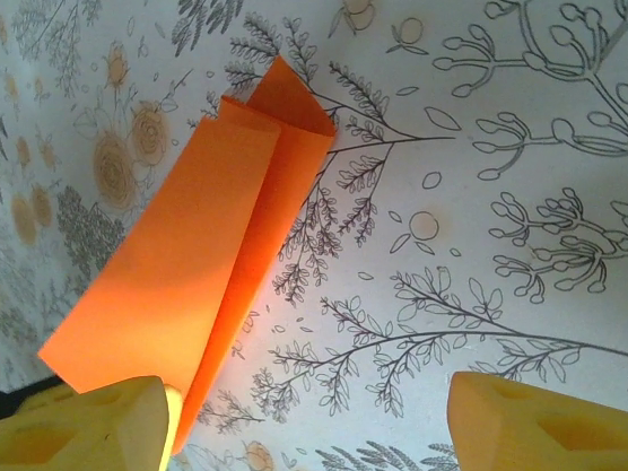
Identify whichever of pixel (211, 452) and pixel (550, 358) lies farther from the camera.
pixel (211, 452)
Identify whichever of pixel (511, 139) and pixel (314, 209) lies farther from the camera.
pixel (314, 209)
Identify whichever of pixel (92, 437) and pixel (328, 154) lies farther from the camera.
pixel (328, 154)
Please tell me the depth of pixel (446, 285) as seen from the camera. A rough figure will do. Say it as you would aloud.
one hundred thirty-two millimetres
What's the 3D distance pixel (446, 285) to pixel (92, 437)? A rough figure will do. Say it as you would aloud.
one hundred millimetres
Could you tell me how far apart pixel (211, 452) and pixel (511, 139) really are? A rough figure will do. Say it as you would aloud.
two hundred thirteen millimetres
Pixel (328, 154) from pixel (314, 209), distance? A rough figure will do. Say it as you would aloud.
twenty millimetres
